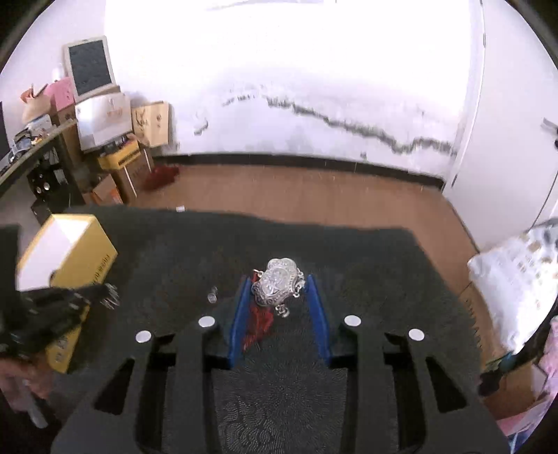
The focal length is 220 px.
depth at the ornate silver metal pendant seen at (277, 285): 0.119 meters
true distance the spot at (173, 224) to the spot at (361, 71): 1.348 meters
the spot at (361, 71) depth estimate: 1.005 meters
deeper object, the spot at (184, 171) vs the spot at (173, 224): the spot at (184, 171)
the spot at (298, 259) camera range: 0.369 meters
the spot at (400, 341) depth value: 0.068 meters
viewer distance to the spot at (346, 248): 0.387 meters
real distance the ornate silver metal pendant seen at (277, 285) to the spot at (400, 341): 0.072 meters
